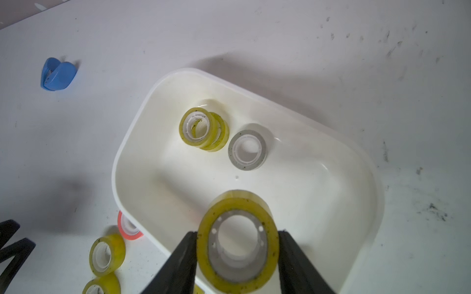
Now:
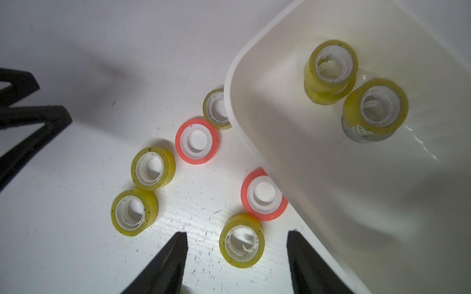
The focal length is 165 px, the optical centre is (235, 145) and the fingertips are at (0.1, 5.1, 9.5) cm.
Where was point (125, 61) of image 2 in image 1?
[79, 174]
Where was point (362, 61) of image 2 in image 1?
[228, 107]
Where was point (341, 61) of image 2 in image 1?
[204, 118]
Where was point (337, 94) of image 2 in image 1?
[216, 142]
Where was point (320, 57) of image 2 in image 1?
[187, 124]
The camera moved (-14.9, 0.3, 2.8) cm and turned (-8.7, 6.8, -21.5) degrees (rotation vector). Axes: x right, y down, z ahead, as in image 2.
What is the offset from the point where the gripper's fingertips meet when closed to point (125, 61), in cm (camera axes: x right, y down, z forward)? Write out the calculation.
In image 1: (79, 174)
Lens distortion: small
Corrected for the turn = (79, 174) rotated by (8.7, -6.8, 21.5) degrees = (40, 80)
Disparity in x = 40 - 125 = -85 px
Pixels from centre = 40 - 235 = -195 px
Depth = (focal length * move right - pixels from centre * move ahead) / disparity = (165 * (-14.9) - (-195) * 2.8) / (-85) = (-2458.5 - (-546)) / (-85) = -1912.5 / (-85) = 22.5 cm
Right of the camera ≈ -15.0 cm
Down from the camera ≈ -10.7 cm
Offset = (right, down, depth) - fingertips = (-15.0, -10.7, 22.5) - (0.1, 5.1, 9.5) = (-15.1, -15.8, 13.0) cm
Between the fingers? no
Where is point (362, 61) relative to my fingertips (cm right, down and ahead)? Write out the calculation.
In image 1: (228, 107)
Lens distortion: small
Corrected for the turn = (228, 107) rotated by (8.7, -6.8, 21.5) degrees = (228, 76)
Disparity in x = 228 - 362 = -134 px
Pixels from centre = 228 - 235 = -7 px
Depth = (focal length * move right - pixels from centre * move ahead) / disparity = (165 * (-14.9) - (-7) * 2.8) / (-134) = (-2458.5 - (-19.6)) / (-134) = -2438.9 / (-134) = 18.2 cm
Right of the camera ≈ 14.0 cm
Down from the camera ≈ -8.7 cm
Offset = (right, down, depth) - fingertips = (14.0, -8.7, 18.2) - (0.1, 5.1, 9.5) = (13.9, -13.8, 8.7) cm
Between the fingers? no
